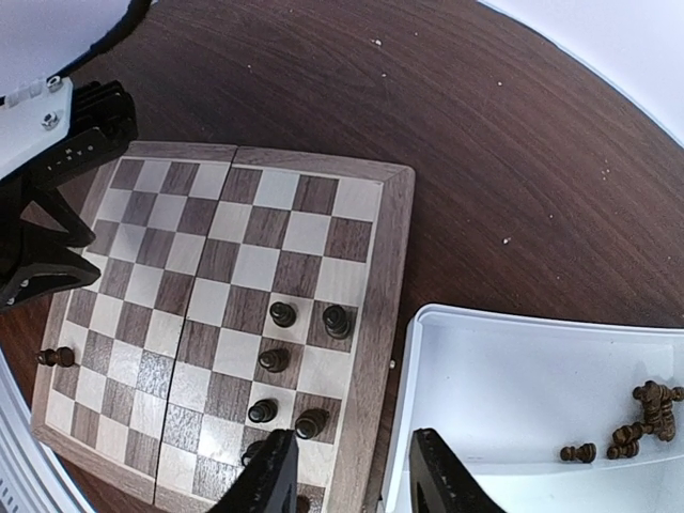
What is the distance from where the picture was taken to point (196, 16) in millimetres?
389

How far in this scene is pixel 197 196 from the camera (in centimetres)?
26.6

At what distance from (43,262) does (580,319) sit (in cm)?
36.0

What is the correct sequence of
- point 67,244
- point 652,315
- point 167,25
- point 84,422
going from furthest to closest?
1. point 167,25
2. point 652,315
3. point 84,422
4. point 67,244

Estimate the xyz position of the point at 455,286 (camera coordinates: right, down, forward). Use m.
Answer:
(0.079, 0.026, 0.264)

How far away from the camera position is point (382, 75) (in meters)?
0.336

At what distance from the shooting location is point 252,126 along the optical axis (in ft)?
1.042

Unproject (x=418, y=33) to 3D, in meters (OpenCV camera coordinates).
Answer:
(0.078, -0.249, 0.359)

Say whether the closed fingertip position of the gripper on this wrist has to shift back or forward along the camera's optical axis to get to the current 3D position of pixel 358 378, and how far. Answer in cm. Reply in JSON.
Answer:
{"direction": "forward", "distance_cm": 13.0}

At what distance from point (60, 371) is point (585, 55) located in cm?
66.1

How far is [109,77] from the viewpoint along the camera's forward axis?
0.359 m

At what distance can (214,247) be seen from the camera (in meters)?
0.252

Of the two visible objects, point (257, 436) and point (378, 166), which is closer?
point (257, 436)

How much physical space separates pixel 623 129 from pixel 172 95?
0.506 meters

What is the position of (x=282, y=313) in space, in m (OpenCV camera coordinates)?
(-0.042, 0.039, 0.223)

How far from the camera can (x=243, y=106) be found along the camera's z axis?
327 mm

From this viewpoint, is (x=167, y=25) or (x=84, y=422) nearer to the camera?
(x=84, y=422)

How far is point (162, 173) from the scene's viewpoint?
27.5 centimetres

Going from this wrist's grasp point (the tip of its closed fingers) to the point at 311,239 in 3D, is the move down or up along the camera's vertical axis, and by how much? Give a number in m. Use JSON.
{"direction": "up", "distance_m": 0.063}

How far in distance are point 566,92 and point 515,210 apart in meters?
0.183

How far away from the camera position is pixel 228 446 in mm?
207

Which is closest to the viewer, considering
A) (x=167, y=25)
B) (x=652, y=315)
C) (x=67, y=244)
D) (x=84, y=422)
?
(x=67, y=244)

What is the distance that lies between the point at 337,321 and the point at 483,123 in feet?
0.760

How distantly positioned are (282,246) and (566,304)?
0.228 meters

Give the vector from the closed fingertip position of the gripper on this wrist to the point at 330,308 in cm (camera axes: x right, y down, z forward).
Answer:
(-1.4, -1.9, 13.2)

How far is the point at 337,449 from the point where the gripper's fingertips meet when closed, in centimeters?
13.5
